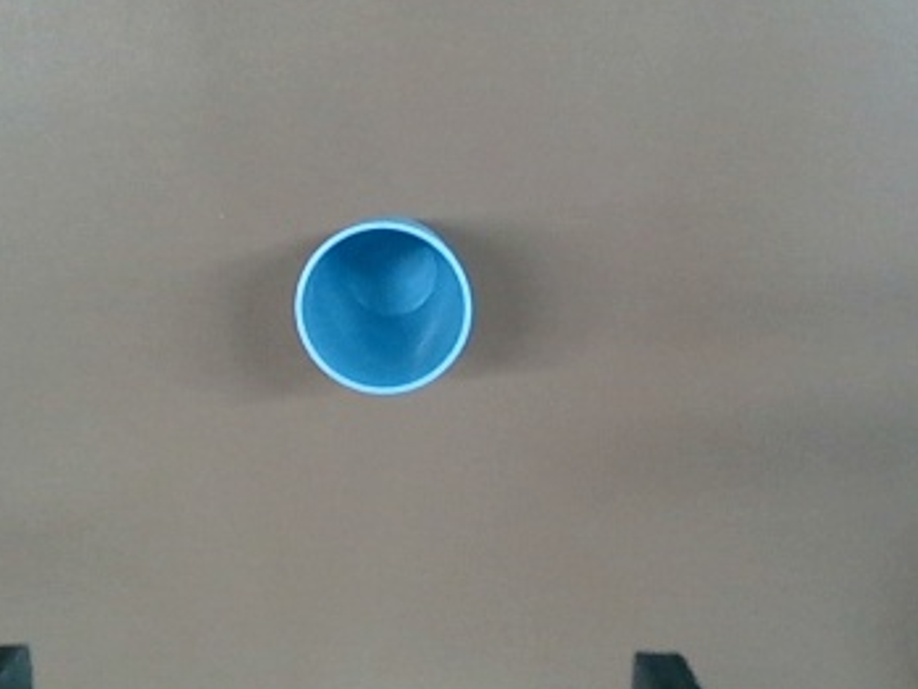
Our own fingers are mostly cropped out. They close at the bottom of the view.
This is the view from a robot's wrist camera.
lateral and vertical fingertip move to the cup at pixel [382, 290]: right by 0 millimeters; up by 23 millimeters
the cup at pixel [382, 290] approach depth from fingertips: 397 millimeters
